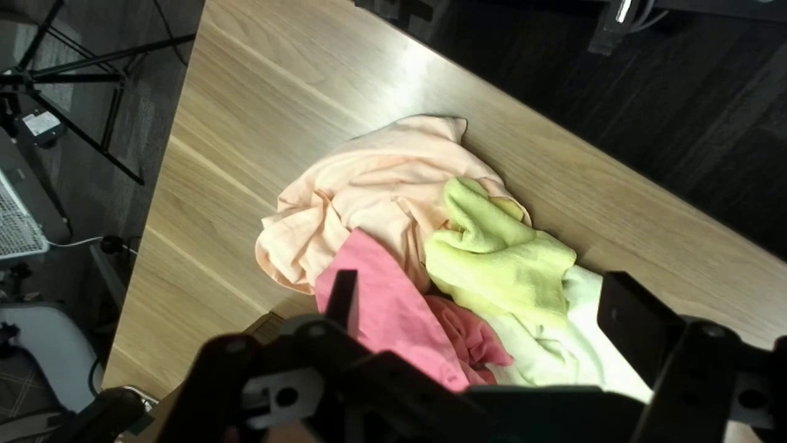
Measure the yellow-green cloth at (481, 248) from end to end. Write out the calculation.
True size: about 14.4 cm
Endpoints: (434, 232), (561, 276)
Size in pixels = sqrt((561 - 434)^2 + (276 - 232)^2) = 134 px
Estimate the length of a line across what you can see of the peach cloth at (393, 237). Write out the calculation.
True size: about 19.7 cm
Endpoints: (333, 151), (428, 287)
Size in pixels = sqrt((428 - 333)^2 + (287 - 151)^2) = 166 px
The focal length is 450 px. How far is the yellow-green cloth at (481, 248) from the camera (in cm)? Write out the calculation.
Depth = focal length * true size / size in pixels = 450 * 14.4 / 134 = 48.4 cm
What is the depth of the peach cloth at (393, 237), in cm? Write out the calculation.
Depth = focal length * true size / size in pixels = 450 * 19.7 / 166 = 53.4 cm
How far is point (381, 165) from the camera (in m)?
0.510
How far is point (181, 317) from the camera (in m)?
0.756
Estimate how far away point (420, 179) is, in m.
0.487
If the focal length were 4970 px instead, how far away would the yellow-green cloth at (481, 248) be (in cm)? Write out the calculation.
Depth = focal length * true size / size in pixels = 4970 * 14.4 / 134 = 534.1 cm
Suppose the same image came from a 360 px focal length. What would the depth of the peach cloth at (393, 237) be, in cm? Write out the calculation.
Depth = focal length * true size / size in pixels = 360 * 19.7 / 166 = 42.7 cm
